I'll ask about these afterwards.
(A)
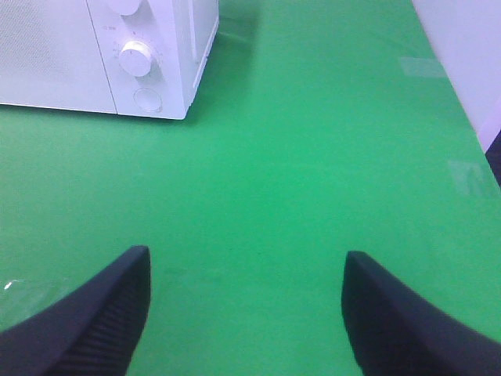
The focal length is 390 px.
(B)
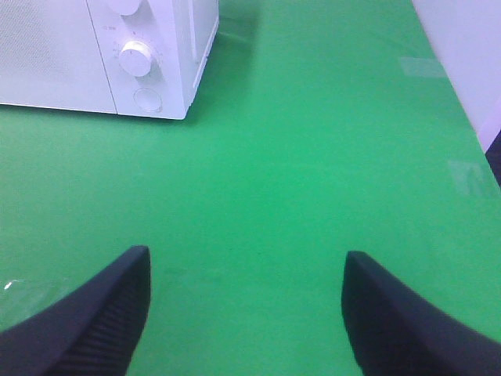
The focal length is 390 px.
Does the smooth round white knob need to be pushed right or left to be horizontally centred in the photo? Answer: right
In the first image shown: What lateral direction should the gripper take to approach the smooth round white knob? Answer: left
